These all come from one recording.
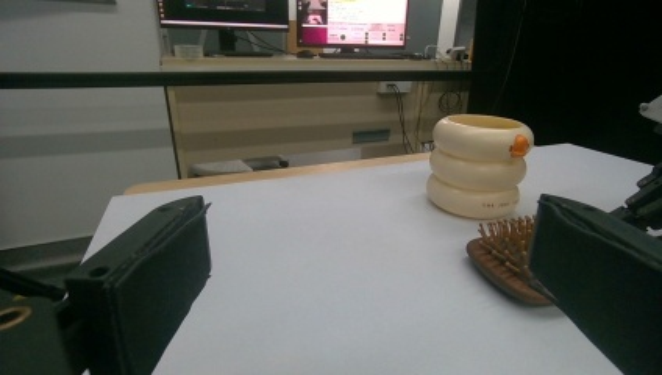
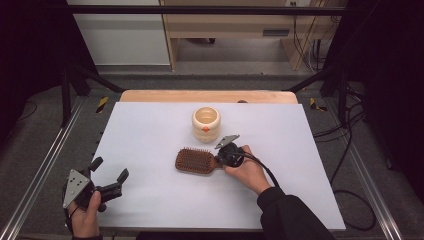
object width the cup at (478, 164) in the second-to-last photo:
0.099 m
